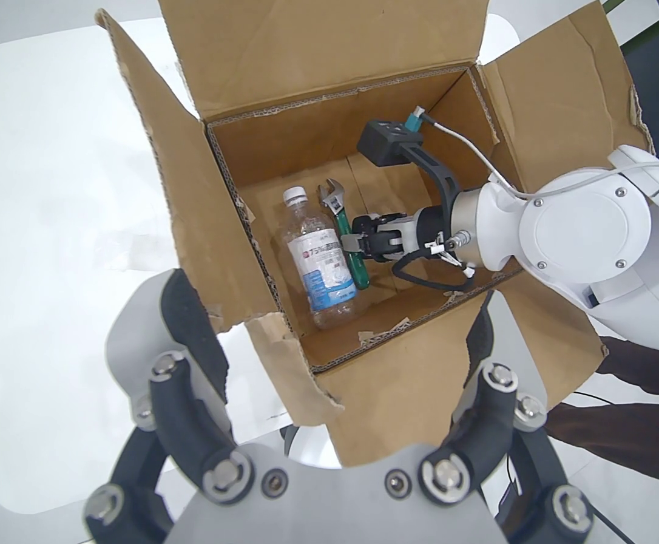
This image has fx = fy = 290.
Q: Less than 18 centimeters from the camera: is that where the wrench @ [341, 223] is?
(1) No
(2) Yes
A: 1
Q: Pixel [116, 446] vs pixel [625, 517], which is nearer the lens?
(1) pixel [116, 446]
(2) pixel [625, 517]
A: 1
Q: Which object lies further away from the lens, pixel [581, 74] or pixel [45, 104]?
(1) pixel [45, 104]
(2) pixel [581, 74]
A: 1
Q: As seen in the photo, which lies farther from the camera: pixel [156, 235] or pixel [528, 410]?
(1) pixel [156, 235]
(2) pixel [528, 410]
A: 1
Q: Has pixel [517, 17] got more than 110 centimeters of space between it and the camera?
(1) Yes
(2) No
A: 1
